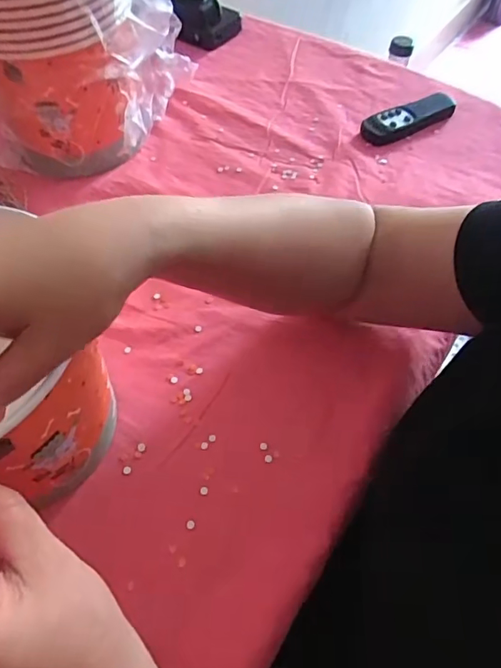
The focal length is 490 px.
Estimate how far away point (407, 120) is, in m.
0.541
